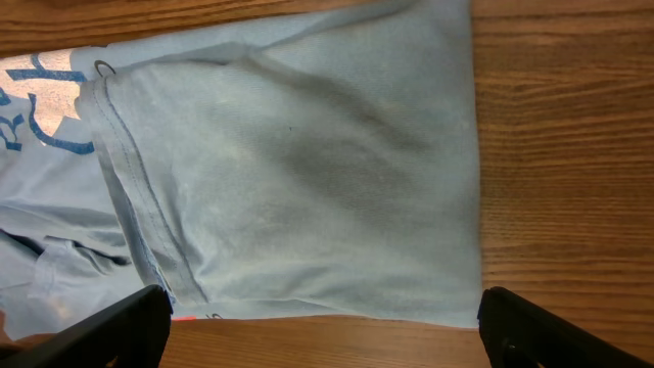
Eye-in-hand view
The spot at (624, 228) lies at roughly 18 cm from the camera.
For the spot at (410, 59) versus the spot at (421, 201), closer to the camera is the spot at (410, 59).
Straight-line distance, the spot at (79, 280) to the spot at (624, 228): 39 cm.
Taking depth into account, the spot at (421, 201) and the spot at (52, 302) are 37 cm apart.
